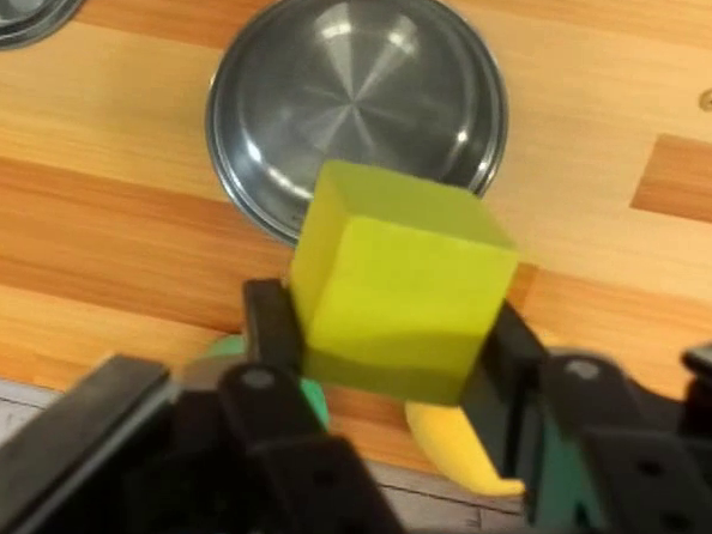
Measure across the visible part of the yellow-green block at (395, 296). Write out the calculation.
Physical size ~ 4.1 cm
Opposite edges: (370, 392), (426, 180)
Size in pixels = sqrt((426 - 370)**2 + (392 - 180)**2) = 219 px
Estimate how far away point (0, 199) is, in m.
0.371
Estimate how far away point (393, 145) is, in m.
0.326
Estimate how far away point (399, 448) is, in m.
0.402
